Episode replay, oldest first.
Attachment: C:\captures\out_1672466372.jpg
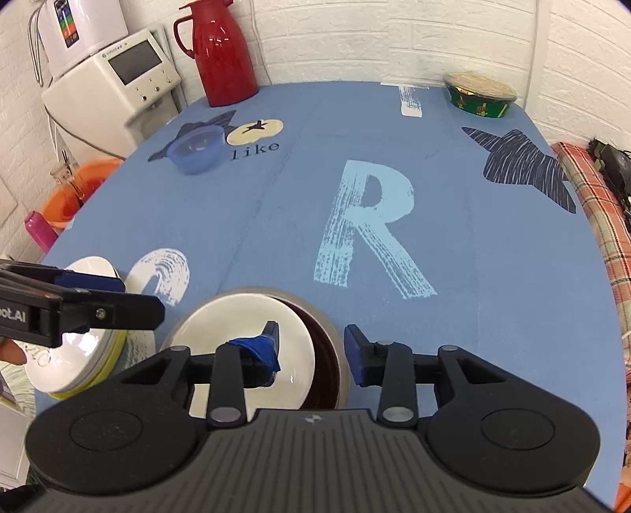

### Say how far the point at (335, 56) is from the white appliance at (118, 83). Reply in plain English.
Close to 54.4 centimeters.

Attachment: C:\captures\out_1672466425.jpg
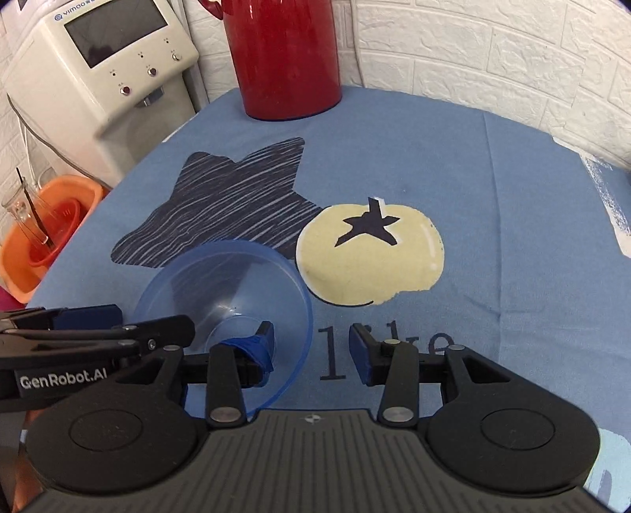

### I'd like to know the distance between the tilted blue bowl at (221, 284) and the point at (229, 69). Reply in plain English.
approx 43.7 centimeters

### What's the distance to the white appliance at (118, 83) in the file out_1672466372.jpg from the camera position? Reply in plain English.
Roughly 51.6 centimeters from the viewpoint.

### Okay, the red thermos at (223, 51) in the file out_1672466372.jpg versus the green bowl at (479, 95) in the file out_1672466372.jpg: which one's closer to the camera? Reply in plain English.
The green bowl, by the look of it.

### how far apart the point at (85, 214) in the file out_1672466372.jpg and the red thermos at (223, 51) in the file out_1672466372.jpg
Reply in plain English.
roughly 46.8 centimeters

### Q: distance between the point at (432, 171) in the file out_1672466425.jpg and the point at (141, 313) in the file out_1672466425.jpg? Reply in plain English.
Straight line: 25.7 centimeters.

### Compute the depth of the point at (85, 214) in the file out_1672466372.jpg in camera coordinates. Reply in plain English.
About 43.2 centimeters.

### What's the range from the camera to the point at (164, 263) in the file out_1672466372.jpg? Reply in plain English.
32.0 centimeters, roughly.

